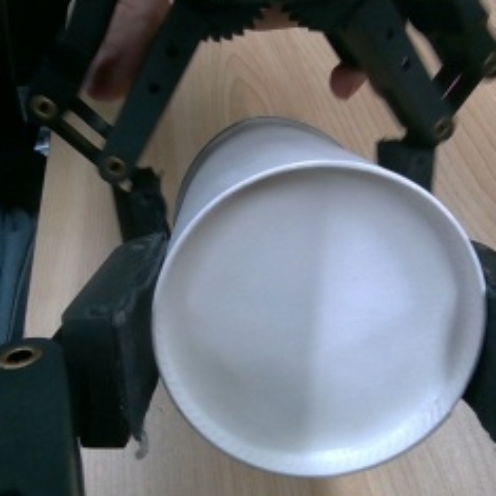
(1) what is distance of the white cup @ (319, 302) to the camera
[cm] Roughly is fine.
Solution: In this image, the depth of the white cup @ (319, 302) is roughly 8 cm.
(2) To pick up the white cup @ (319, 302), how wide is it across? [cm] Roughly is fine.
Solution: The span of the white cup @ (319, 302) from edge to edge is 6 cm.
